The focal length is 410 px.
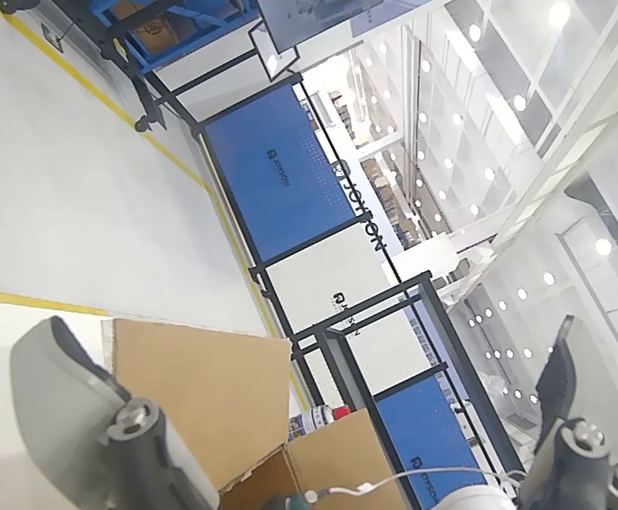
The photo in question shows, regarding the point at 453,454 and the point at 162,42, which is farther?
the point at 162,42

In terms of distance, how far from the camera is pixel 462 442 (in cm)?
278.5

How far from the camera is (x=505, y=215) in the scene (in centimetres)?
663.7

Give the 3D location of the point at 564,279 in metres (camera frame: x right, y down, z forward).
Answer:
(4.403, 0.393, 6.495)

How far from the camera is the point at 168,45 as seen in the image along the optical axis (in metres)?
3.33

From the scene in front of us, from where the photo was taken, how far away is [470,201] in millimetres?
6947

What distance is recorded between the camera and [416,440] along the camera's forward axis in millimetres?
2878

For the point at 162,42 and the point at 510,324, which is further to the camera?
the point at 510,324

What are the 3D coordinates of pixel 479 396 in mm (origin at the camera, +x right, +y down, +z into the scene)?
(466, 386, 1036)

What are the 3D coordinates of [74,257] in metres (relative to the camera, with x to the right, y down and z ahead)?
(-0.876, 0.014, 1.631)

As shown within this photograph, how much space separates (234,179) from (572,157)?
15.568 feet

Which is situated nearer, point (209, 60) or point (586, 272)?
point (209, 60)

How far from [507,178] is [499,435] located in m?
6.42

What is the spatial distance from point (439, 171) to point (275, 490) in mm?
7279

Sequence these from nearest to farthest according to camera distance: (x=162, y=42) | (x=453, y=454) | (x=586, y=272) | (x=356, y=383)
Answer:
(x=356, y=383) < (x=453, y=454) < (x=162, y=42) < (x=586, y=272)

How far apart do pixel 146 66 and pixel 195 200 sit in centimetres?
102.1

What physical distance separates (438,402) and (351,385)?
2.06 metres

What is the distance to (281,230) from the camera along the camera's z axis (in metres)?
3.65

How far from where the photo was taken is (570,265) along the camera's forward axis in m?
6.30

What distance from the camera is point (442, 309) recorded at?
1.09 m

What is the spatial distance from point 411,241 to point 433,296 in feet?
19.06

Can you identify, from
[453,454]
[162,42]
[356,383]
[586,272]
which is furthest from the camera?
[586,272]

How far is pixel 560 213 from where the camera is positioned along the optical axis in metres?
6.33
